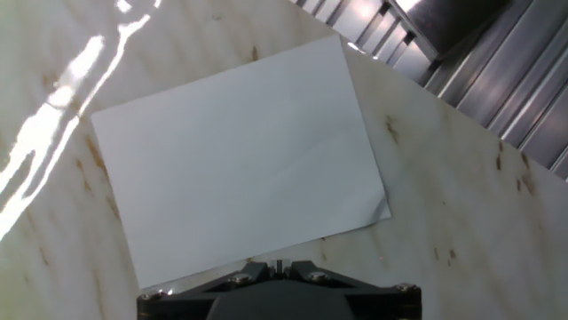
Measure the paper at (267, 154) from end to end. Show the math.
Real size ≈ 29.5 cm
Edge pixels: (117, 199), (363, 126)
Size in pixels = √((363 − 117)² + (199 − 126)²) = 257 px
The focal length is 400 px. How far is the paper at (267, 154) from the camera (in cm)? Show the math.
Depth = focal length × real size / size in pixels = 400 × 29.5 / 257 = 45.9 cm
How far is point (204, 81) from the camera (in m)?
0.46
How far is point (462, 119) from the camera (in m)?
0.43
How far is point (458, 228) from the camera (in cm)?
43.1
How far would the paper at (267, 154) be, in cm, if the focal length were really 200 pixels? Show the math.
Depth = focal length × real size / size in pixels = 200 × 29.5 / 257 = 23.0 cm
